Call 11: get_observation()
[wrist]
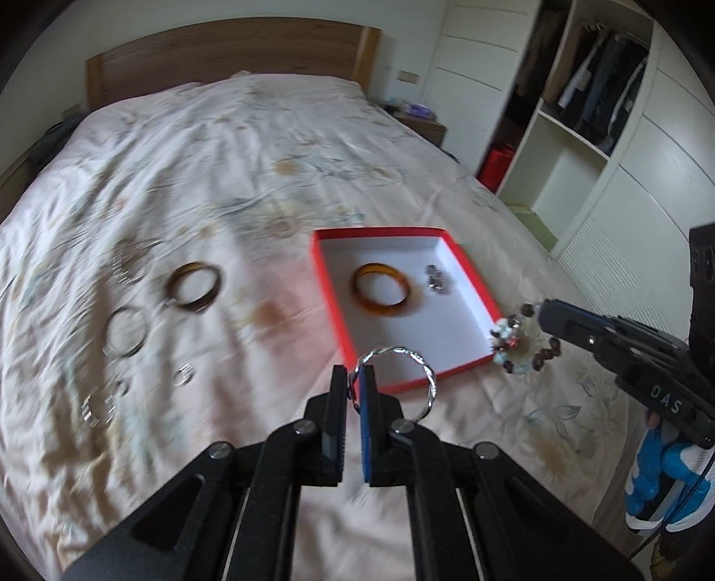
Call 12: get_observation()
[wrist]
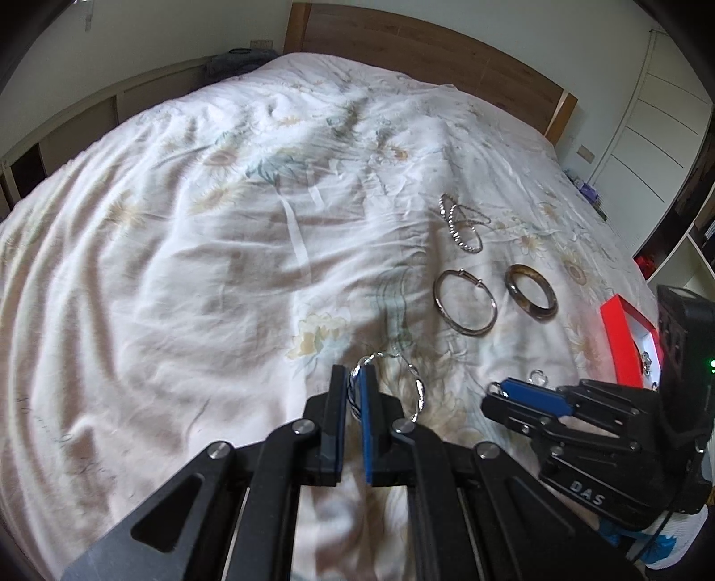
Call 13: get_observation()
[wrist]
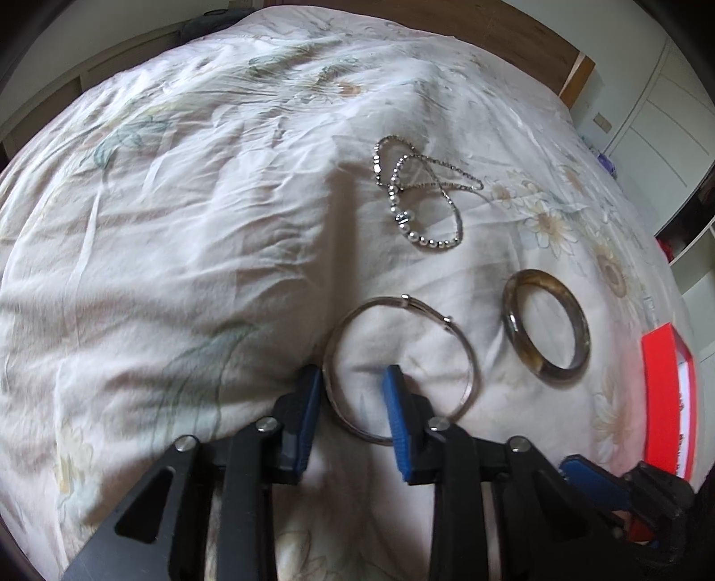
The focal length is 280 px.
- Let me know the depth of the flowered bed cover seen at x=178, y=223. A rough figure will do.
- 4 inches
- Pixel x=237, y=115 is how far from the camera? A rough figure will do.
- 7 inches
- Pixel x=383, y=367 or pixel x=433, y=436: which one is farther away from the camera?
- pixel x=383, y=367
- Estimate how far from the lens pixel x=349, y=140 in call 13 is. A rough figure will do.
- 6 inches
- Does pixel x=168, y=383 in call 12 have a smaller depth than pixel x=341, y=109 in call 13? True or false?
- true
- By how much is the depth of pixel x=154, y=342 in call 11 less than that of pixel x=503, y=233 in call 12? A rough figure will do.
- 3 inches
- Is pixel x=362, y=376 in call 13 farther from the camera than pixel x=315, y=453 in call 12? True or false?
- true
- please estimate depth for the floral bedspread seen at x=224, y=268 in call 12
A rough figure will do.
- 7 inches
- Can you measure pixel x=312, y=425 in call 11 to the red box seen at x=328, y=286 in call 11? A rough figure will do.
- 8 inches
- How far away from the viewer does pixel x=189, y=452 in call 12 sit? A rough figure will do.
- 5 inches
